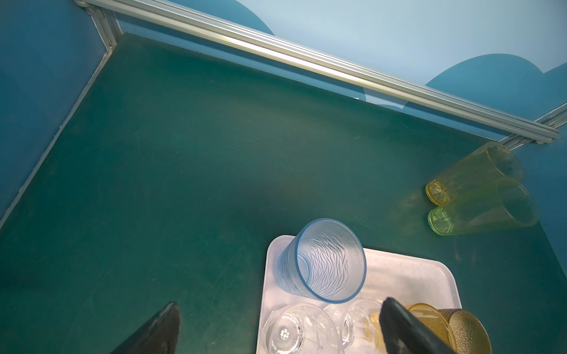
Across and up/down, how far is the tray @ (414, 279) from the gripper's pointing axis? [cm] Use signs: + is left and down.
-26, 22
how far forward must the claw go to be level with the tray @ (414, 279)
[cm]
21
